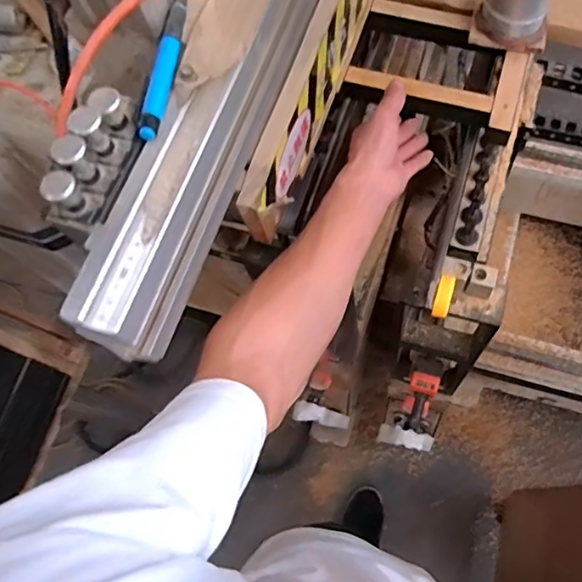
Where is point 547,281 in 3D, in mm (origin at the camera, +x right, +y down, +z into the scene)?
(837, -29, 1597)

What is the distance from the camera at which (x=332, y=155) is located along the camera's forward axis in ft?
2.151

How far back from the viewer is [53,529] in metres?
0.237

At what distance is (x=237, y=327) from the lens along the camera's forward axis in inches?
16.35

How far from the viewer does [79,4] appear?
1.305ft

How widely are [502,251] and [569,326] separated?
32.4 centimetres

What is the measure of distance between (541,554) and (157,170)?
0.982 meters

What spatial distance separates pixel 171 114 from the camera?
1.196ft

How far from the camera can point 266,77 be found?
439 millimetres

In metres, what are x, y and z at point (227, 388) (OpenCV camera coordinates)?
(-0.038, 0.066, 0.357)

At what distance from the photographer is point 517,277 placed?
159.8 centimetres

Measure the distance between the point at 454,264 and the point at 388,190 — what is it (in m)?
0.136

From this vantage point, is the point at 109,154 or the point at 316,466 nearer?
the point at 109,154

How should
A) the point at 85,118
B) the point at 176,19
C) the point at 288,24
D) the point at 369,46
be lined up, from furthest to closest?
the point at 369,46 > the point at 288,24 > the point at 176,19 > the point at 85,118

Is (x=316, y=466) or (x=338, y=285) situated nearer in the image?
(x=338, y=285)

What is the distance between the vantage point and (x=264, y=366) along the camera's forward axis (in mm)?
406

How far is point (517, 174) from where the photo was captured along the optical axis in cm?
145.6

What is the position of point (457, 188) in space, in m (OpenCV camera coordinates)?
(0.201, -0.120, 0.603)

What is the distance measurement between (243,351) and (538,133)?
5.147 feet

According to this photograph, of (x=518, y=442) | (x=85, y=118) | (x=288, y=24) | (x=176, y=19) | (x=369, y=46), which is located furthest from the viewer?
(x=518, y=442)

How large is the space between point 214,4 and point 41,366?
2.104ft

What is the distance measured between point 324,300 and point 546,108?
1642 mm

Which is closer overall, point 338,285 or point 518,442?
point 338,285
